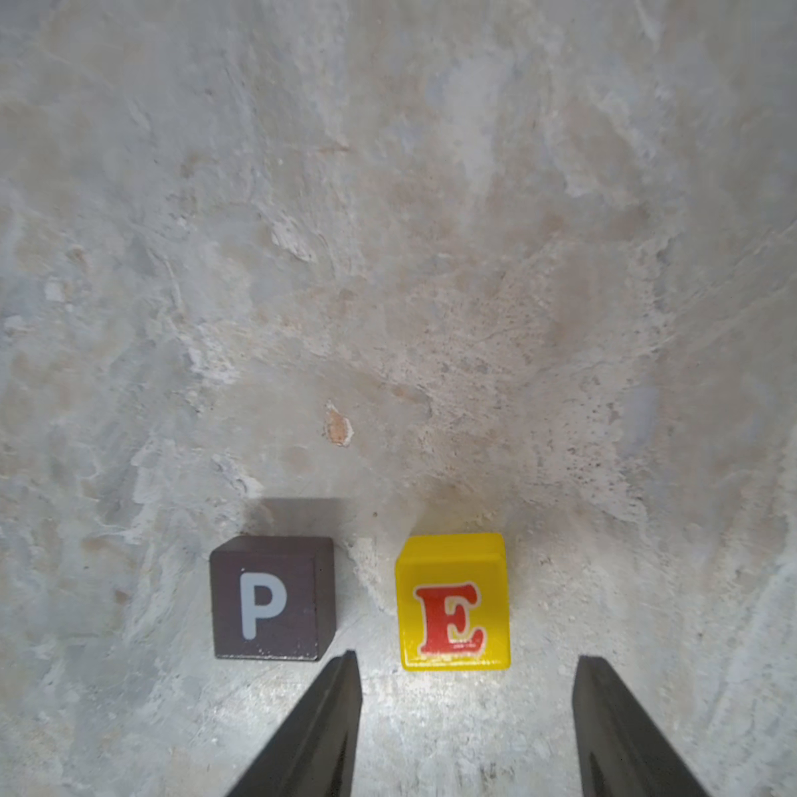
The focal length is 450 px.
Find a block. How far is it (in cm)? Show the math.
Location: (451, 568)
Edge pixels: (397, 605), (508, 600)
Apparent span = sqrt((508 - 397)^2 + (605 - 600)^2) = 111 px
True span ≈ 2.9 cm
Depth = focal length * true span / apparent span = 450 * 2.9 / 111 = 11.8 cm
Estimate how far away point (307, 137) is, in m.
0.129
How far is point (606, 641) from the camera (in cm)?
13.6
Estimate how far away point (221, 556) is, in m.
0.125
